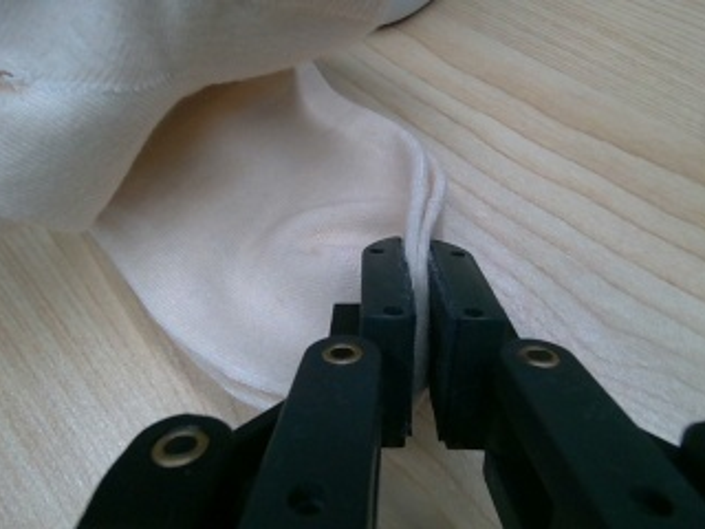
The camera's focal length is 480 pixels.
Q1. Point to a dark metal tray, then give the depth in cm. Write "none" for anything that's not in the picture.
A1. none

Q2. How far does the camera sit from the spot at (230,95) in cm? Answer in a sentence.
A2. The depth is 14.0 cm.

